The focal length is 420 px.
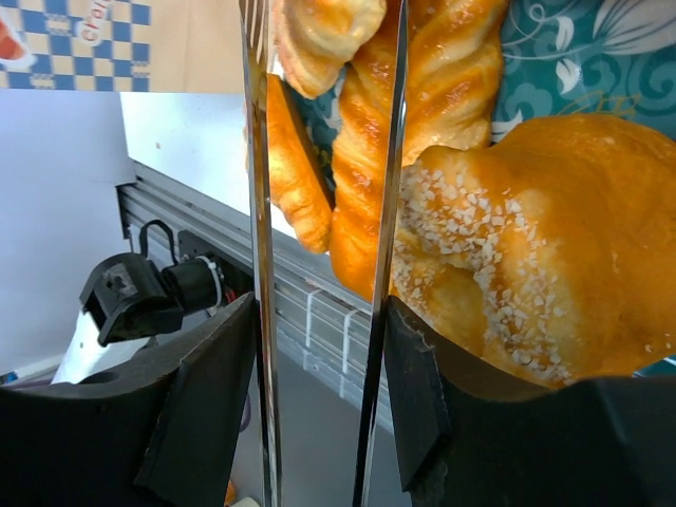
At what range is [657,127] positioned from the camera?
0.589ft

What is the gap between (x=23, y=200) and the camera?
1.961ft

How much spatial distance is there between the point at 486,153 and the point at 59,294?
0.743 metres

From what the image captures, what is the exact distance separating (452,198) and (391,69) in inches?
4.71

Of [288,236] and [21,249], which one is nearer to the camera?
[288,236]

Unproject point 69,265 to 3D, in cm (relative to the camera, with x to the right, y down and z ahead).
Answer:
(-44.2, 1.0, 67.2)

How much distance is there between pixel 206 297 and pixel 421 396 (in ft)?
1.421

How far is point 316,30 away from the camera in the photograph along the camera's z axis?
0.632 ft

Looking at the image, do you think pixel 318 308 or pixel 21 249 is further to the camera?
pixel 21 249

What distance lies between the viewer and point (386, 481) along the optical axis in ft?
1.284

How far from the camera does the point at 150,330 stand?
17.04 inches

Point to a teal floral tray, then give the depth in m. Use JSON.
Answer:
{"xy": [592, 54], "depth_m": 0.189}

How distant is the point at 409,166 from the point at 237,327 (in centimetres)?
8.9

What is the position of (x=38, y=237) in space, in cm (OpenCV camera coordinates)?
(-45.9, -3.4, 62.7)

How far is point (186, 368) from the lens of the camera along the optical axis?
0.081 meters

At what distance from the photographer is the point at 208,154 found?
0.468 meters

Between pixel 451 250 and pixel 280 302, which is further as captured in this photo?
pixel 280 302

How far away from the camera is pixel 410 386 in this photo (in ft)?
0.312
